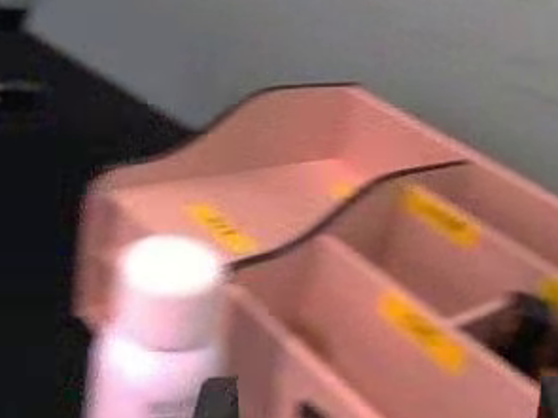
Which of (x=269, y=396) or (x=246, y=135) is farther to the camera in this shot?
(x=246, y=135)

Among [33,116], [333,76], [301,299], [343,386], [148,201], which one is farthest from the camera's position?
[33,116]

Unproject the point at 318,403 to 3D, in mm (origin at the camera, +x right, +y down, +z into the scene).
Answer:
(17, 79, 307)

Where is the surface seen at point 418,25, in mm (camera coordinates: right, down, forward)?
(104, -136, 539)

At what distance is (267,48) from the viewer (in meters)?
0.65

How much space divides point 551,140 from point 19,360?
0.35m

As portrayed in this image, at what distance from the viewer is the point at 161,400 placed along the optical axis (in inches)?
10.17

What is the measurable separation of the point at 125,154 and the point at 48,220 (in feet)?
0.44

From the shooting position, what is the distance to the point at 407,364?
34.2 cm

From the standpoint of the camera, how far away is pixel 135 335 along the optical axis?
0.26 meters

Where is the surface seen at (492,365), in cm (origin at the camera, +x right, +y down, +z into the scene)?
(8.9, 6.5, 30.5)

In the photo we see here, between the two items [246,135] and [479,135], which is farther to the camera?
[479,135]

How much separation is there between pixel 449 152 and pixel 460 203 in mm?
32

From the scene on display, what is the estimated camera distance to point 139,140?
0.70 meters

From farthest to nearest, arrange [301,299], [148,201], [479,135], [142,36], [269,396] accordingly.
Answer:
1. [142,36]
2. [479,135]
3. [148,201]
4. [301,299]
5. [269,396]

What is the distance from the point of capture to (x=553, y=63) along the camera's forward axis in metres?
0.47

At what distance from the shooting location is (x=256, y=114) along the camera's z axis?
18.21 inches

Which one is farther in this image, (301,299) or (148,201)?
(148,201)

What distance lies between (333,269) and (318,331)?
0.124 ft

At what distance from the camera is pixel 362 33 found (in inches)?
22.75

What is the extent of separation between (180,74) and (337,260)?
42.8cm

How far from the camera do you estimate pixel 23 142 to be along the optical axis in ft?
2.13

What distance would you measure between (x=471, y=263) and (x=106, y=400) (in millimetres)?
197
